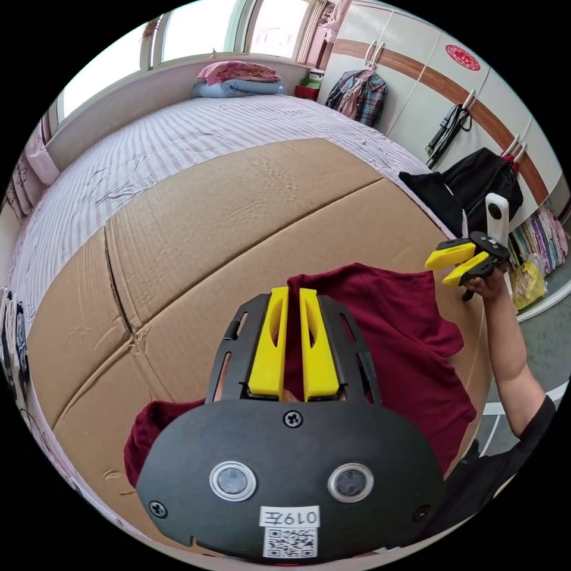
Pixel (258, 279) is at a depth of 0.24 meters.
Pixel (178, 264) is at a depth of 0.23 meters.
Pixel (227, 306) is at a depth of 0.22 meters.
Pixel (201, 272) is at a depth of 0.23 meters.
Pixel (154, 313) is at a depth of 0.20 meters.
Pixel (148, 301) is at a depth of 0.20 meters.
